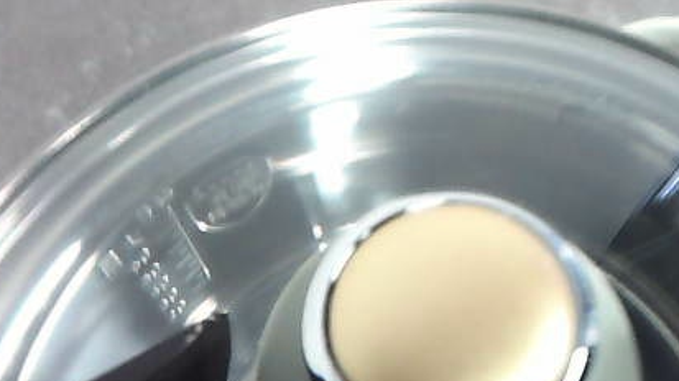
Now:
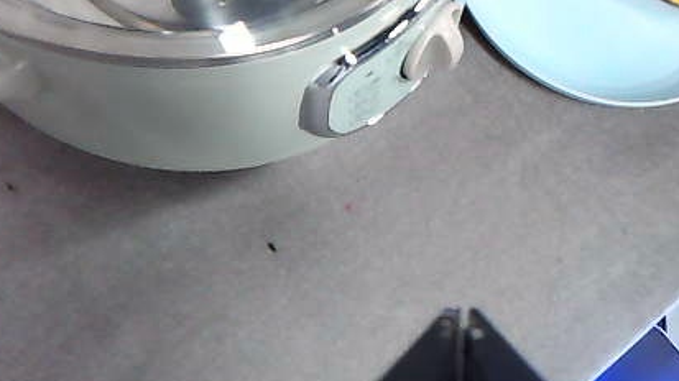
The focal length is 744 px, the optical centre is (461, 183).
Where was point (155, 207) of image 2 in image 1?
out of view
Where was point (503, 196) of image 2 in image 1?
out of view
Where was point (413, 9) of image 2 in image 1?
out of view
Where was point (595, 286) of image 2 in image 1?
out of view
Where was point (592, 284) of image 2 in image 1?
out of view
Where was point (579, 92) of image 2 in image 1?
out of view
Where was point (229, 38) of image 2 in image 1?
out of view
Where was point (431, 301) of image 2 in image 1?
out of view
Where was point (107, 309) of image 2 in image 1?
out of view
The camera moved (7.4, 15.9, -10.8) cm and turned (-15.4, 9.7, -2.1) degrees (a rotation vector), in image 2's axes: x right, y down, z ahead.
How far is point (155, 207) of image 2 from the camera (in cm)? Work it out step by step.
Same point in image 1: out of view, so can't triangulate
Depth by eye ~ 36.5 cm
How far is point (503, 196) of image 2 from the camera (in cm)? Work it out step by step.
Same point in image 1: out of view, so can't triangulate
Depth by eye ~ 40.0 cm
